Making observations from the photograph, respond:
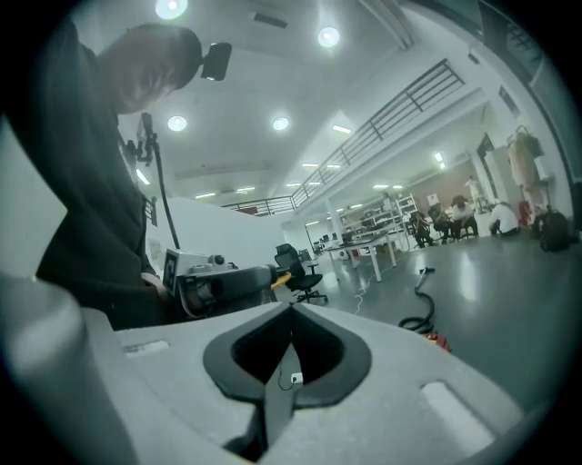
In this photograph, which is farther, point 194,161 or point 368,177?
point 194,161

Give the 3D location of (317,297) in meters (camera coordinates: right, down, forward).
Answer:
(0.425, 1.123, 2.219)

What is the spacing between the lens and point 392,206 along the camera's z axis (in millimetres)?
3165

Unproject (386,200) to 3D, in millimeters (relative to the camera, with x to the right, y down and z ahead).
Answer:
(2439, -849, 3160)

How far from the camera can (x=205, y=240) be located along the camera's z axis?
3253mm

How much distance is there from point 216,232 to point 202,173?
434.7cm

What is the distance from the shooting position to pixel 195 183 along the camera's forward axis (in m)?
6.184

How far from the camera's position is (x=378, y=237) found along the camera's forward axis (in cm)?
225.5

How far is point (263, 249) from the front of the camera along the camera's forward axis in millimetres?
4344

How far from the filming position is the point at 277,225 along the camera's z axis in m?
5.149

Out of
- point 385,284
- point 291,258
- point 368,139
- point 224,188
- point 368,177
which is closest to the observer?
point 385,284

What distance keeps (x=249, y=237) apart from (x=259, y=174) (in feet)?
15.932

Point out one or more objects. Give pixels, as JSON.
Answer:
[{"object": "vacuum", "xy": [437, 341]}]

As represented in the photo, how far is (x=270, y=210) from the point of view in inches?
260.39

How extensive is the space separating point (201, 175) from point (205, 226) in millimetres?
4281

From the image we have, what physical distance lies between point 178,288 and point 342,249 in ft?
9.087

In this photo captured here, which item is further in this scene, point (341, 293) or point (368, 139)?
point (368, 139)

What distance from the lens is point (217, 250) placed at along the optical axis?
3393 mm
